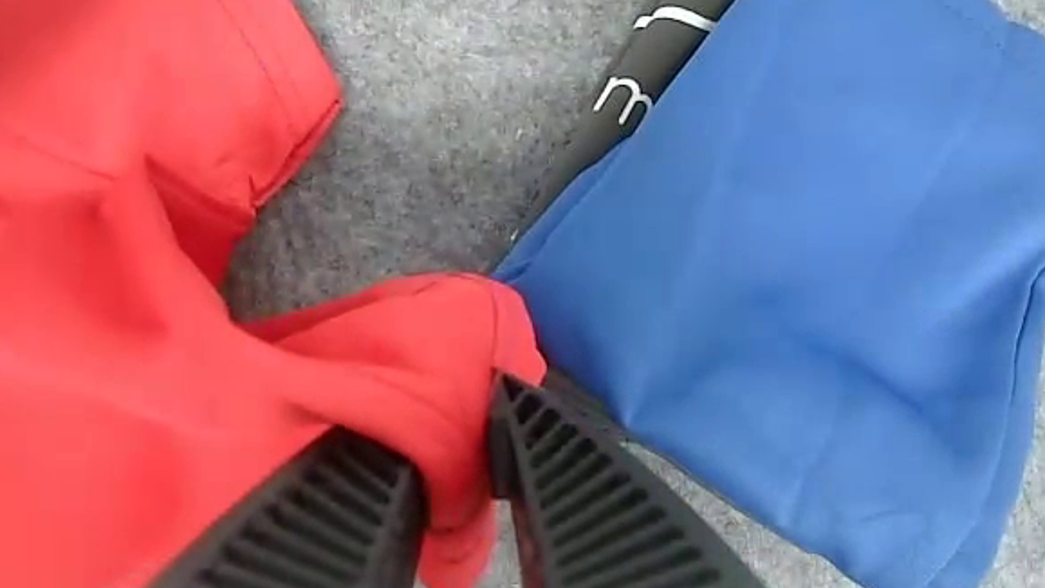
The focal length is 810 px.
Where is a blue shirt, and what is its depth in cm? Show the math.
Pixel: (843, 233)
Opposite edges: (673, 84), (1035, 391)
Apparent span = √((1035 − 673)² + (391 − 84)²) = 475 px
Actual span ≈ 13.3 cm
Distance from the camera = focal length × actual span / apparent span = 810 × 13.3 / 475 = 22.7 cm
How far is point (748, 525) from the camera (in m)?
0.250
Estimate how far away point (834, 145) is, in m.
0.230
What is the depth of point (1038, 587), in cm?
27.6
